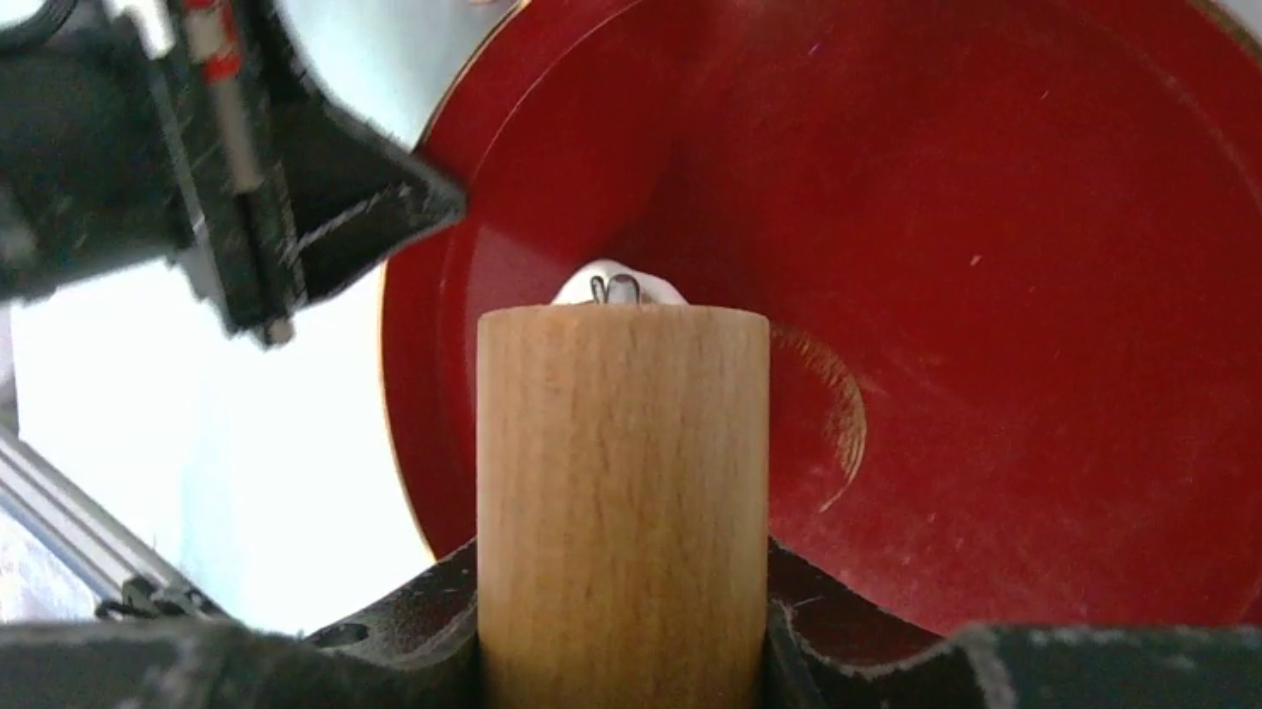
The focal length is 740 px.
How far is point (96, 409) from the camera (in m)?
0.47
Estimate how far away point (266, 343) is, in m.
0.21
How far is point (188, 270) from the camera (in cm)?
20.6
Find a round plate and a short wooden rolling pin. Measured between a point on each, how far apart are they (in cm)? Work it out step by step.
Round plate: pixel (1012, 195), depth: about 19.5 cm
Short wooden rolling pin: pixel (619, 384), depth: about 7.2 cm
Gap in the image plane: about 11.7 cm
Depth gap = 19.5 - 7.2 = 12.3 cm
Distance = sqrt(gap in the image plane^2 + depth gap^2) = sqrt(11.7^2 + 12.3^2) = 17.0 cm
